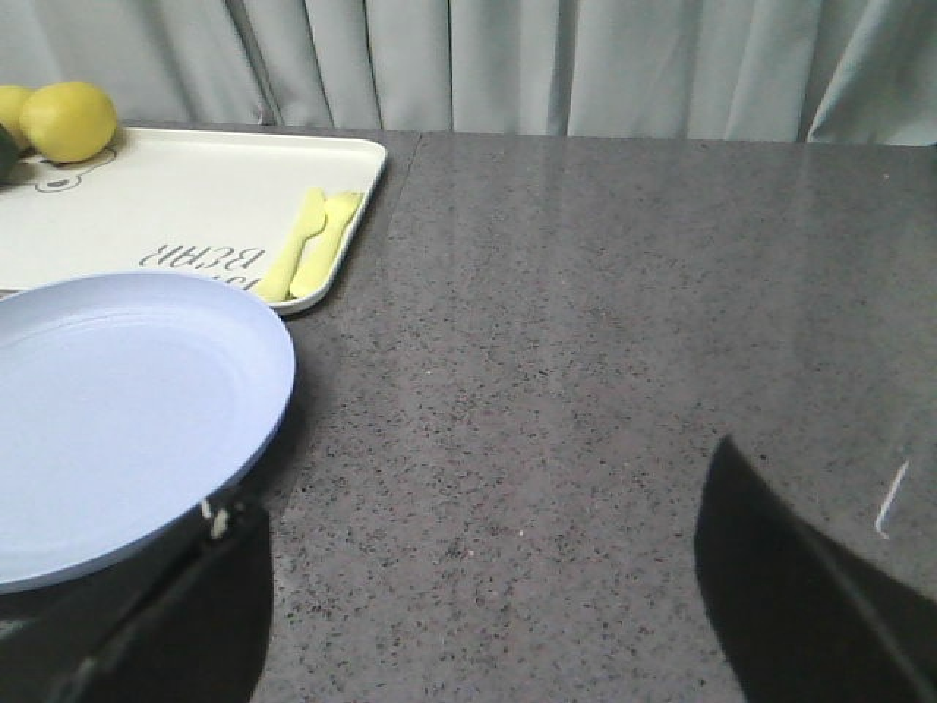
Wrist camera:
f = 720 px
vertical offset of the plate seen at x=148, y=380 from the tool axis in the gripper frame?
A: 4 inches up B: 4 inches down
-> B: 4 inches down
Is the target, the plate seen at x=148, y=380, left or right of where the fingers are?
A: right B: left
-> B: left
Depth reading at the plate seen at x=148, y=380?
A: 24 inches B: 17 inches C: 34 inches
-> B: 17 inches
